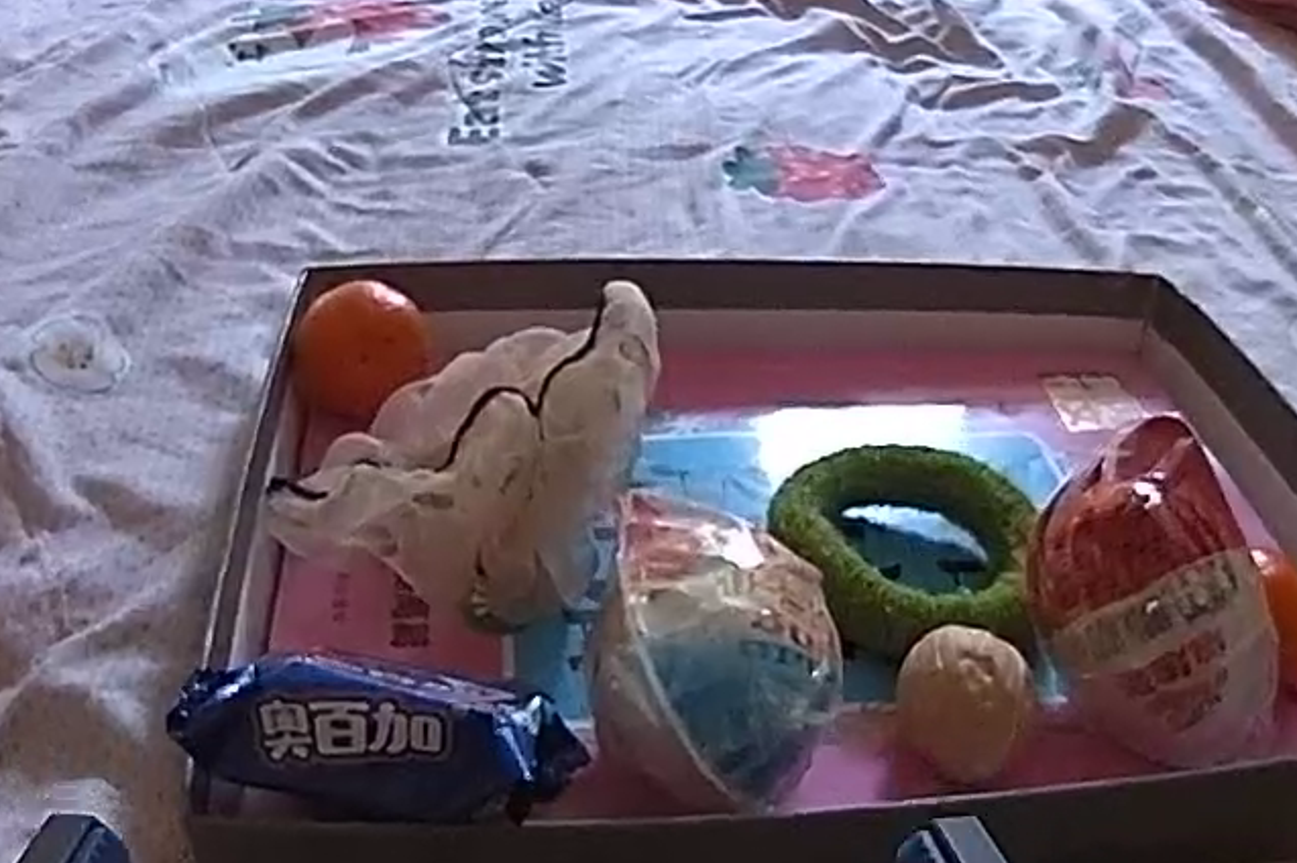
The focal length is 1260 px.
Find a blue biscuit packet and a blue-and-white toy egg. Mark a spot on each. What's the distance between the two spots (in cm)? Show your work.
Blue biscuit packet: pixel (375, 735), depth ≈ 21.5 cm
Blue-and-white toy egg: pixel (721, 674), depth ≈ 23.1 cm
Offset in the image plane ≈ 6.3 cm
Depth offset = 23.1 - 21.5 = 1.6 cm
Distance = √(offset in the image plane² + depth offset²) = √(6.3² + 1.6²) = 6.5 cm
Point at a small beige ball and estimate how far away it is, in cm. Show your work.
Position in the image: (964, 707)
Edges: (921, 766), (1006, 639)
Apparent span = √((1006 - 921)² + (766 - 639)²) = 153 px
Physical span ≈ 3.3 cm
Distance from the camera = focal length × physical span / apparent span = 1260 × 3.3 / 153 = 27.2 cm
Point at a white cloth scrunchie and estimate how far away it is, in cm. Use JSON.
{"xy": [508, 442], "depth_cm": 28.5}
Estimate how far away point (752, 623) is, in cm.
23.7
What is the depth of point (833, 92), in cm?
60.3
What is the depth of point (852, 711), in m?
0.281
